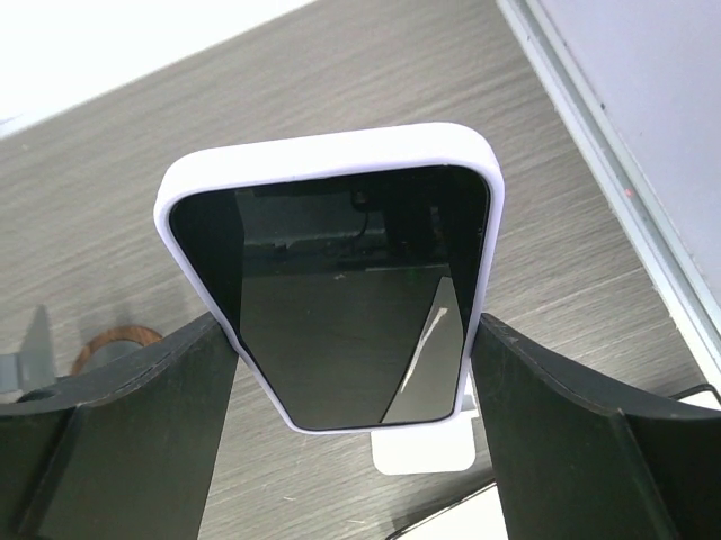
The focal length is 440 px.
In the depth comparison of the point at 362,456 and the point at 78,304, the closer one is the point at 362,456.
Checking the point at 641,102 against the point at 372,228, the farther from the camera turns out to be the point at 641,102.
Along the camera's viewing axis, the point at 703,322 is 11.5 inches out.
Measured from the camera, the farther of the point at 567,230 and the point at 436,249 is the point at 567,230.
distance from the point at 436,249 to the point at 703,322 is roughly 11.2 inches
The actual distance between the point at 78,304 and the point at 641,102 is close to 18.1 inches.
